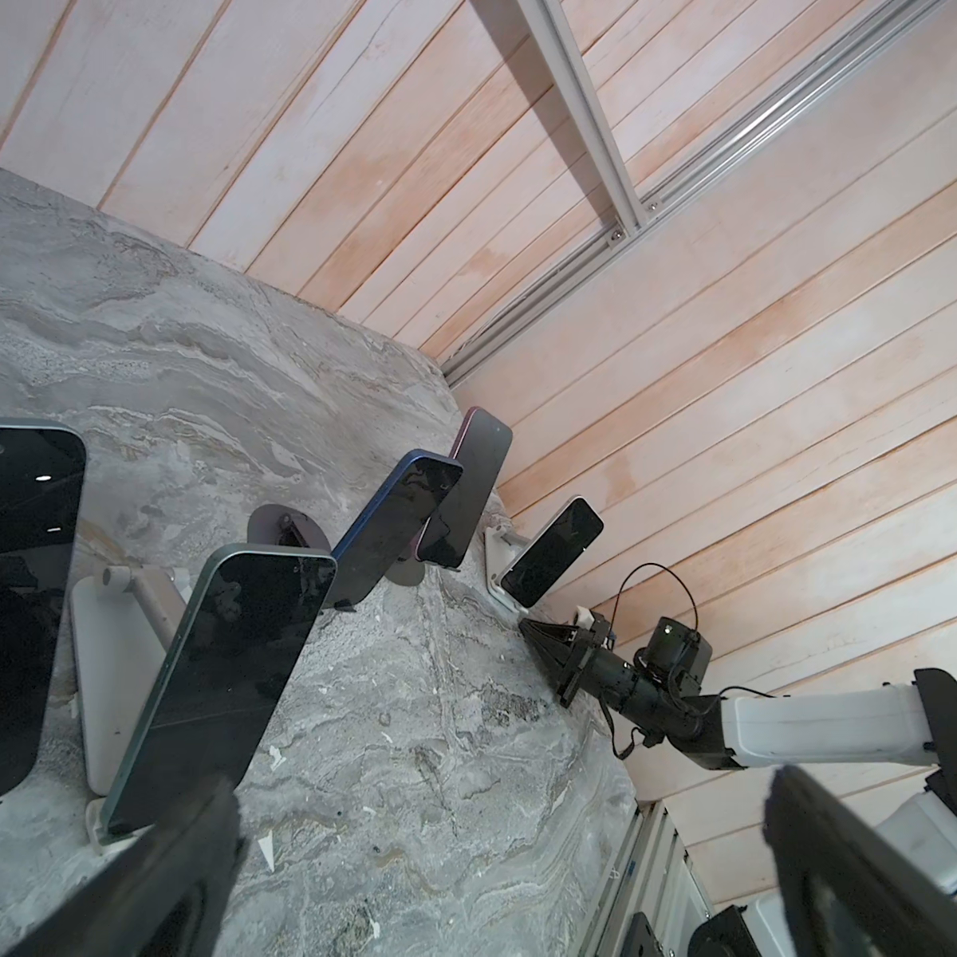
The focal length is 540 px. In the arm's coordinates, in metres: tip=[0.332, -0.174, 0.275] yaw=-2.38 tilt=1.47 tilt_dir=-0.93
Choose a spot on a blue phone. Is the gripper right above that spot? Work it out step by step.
Blue phone: at (423, 476)
Where the gripper would land: below the image
Error right in the image ≈ 0.057 m
Error up in the image ≈ 0.270 m
Image right, in the arm's axes = (cos(yaw), sin(yaw)) = (cos(-2.38), sin(-2.38)) = (-0.724, -0.690)
Image up, in the arm's axes = (-sin(yaw), cos(yaw)) = (0.690, -0.724)
Move = error right · image right + error up · image up = 0.057 · (-0.724, -0.690) + 0.270 · (0.690, -0.724) = (0.145, -0.235) m
New position = tip + move = (0.332, -0.174) + (0.145, -0.235) = (0.477, -0.409) m
Length of the move = √(0.145² + (-0.235)²) = 0.276 m
Lined up (within 0.02 m)? 0.276 ≥ 0.02, so no
